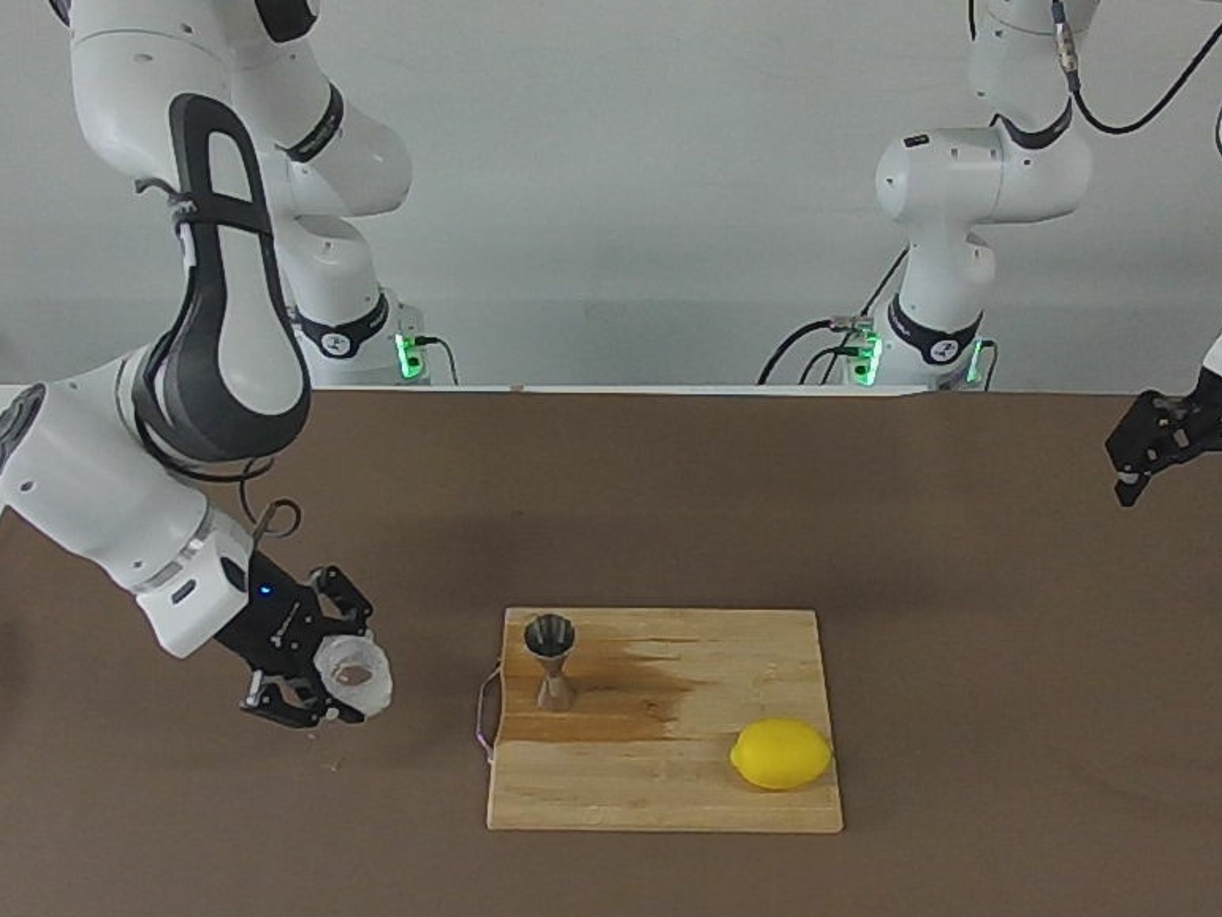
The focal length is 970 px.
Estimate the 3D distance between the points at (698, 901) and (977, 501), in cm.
58.1
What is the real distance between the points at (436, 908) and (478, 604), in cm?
32.7
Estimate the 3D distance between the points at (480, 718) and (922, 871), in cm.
44.1
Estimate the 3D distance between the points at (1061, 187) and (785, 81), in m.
0.61
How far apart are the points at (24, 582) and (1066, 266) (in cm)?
179.9
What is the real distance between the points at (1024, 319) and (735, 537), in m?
1.17
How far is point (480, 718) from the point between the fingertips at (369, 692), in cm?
13.7
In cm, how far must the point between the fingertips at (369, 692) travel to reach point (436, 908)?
20.0
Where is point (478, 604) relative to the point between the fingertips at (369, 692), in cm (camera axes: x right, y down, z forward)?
6.9, -7.2, 19.1
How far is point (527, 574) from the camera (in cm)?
107.8
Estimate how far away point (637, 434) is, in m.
1.21
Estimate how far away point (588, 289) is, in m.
1.89
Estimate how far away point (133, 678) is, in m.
0.99
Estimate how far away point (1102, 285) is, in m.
1.90
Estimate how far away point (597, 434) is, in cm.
120.6
